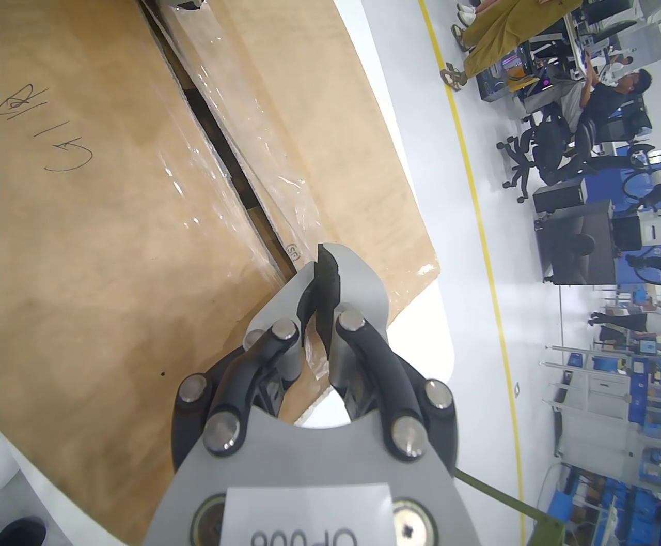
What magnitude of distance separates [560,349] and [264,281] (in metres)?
4.32

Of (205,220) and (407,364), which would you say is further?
(205,220)

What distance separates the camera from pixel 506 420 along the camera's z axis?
221.1cm

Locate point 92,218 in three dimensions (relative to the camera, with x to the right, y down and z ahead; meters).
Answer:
(-0.088, -0.018, 0.091)

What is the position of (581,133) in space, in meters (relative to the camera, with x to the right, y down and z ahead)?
(2.430, -1.223, 2.061)

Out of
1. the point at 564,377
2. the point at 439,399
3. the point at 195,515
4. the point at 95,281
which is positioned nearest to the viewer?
the point at 195,515

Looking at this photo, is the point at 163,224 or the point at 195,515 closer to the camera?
the point at 195,515

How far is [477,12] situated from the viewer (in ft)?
6.56

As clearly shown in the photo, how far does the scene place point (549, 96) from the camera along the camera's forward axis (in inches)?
93.67

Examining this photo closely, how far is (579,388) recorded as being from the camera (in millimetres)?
2907

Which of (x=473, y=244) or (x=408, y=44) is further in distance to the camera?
(x=473, y=244)

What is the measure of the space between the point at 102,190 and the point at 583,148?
128.67 inches

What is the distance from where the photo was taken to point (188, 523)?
42 millimetres

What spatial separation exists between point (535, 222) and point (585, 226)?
0.48 m

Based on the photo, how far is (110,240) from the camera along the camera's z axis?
0.310 ft

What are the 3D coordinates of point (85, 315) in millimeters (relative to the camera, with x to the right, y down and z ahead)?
(-89, 19, 90)

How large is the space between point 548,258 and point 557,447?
2769 millimetres

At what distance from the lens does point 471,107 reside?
6.663 feet

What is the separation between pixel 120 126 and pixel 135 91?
18 millimetres

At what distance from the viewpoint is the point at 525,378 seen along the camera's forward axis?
249.5 cm

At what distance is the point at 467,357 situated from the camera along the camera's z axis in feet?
5.86

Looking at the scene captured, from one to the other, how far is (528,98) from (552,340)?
3012 mm

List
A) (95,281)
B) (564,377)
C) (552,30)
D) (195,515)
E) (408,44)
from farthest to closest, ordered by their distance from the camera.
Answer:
(564,377) → (552,30) → (408,44) → (95,281) → (195,515)
